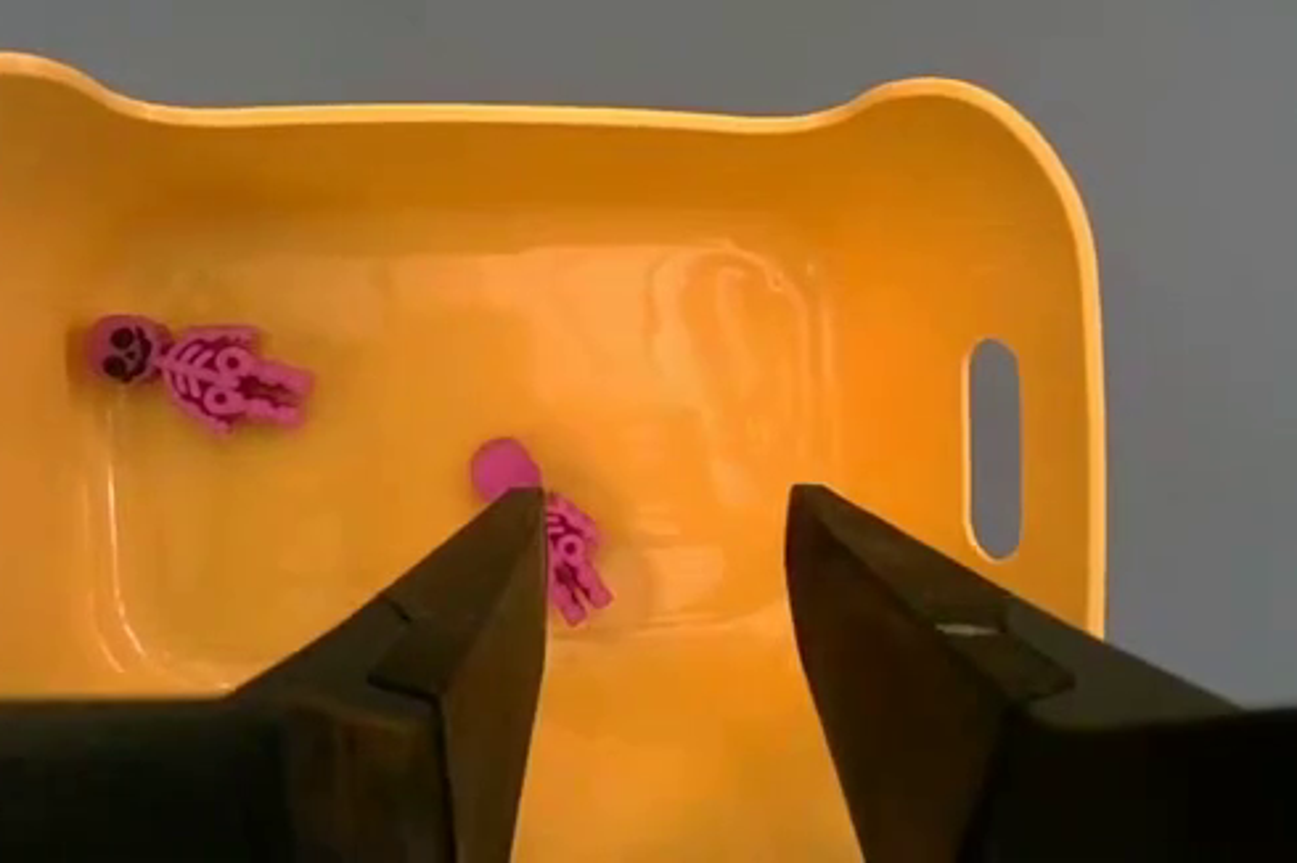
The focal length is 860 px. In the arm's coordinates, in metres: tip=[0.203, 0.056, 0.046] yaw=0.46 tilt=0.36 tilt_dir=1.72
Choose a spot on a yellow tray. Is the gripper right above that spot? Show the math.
Yellow tray: at (686, 295)
Where the gripper would land: (617, 484)
Error right in the image ≈ 0.014 m
Error up in the image ≈ 0.034 m
Image right, in the arm's axes = (cos(yaw), sin(yaw)) = (cos(0.46), sin(0.46)) = (0.896, 0.444)
Image up, in the arm's axes = (-sin(yaw), cos(yaw)) = (-0.444, 0.896)
Move = error right × image right + error up × image up = 0.014 × (0.896, 0.444) + 0.034 × (-0.444, 0.896) = (-0.003, 0.037) m
New position = tip + move = (0.203, 0.056) + (-0.003, 0.037) = (0.200, 0.093) m
Length of the move = √((-0.003)² + 0.037²) = 0.037 m
Lined up (within 0.02 m)? 0.037 ≥ 0.02, so no
